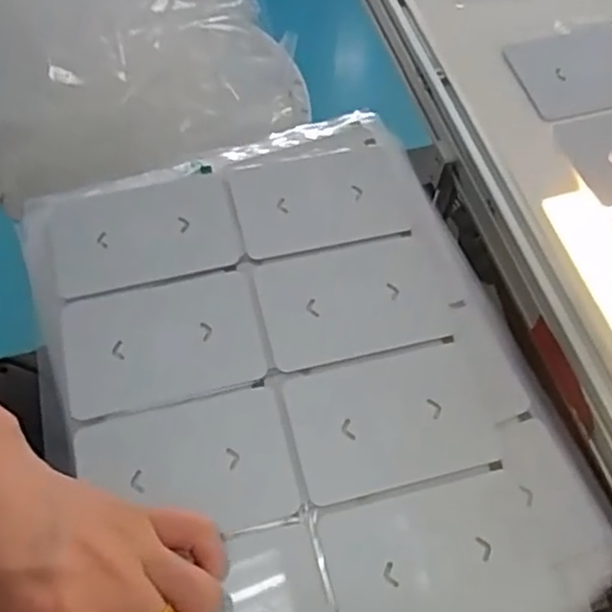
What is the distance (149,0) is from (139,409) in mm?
452

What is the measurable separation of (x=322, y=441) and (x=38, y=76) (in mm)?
480

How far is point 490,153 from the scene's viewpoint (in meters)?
0.46

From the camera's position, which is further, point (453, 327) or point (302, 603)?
point (453, 327)

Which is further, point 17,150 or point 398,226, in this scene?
point 17,150

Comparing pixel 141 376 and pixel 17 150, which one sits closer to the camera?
pixel 141 376

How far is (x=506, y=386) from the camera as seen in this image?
0.41 m

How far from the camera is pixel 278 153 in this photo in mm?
500

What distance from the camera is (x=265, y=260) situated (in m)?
0.45

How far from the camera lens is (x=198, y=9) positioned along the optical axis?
680 mm

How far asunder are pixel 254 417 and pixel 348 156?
20.8cm

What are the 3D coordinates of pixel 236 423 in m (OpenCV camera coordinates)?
(-0.040, 0.068, 0.393)

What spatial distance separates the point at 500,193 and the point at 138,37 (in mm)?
413

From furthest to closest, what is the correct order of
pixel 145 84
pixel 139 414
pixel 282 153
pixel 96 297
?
pixel 145 84
pixel 282 153
pixel 96 297
pixel 139 414

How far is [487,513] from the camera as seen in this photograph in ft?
1.21

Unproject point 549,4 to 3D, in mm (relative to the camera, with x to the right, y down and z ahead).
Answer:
(195, -241, 554)

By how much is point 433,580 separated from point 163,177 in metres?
0.32

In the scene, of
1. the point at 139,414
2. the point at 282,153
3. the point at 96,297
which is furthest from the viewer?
the point at 282,153

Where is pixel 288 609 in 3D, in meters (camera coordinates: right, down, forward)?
(-0.009, 0.157, 0.346)

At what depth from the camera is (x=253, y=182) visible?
483mm

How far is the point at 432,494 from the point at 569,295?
0.15 m

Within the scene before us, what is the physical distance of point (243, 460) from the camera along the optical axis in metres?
0.38

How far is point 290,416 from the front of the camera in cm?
39.5
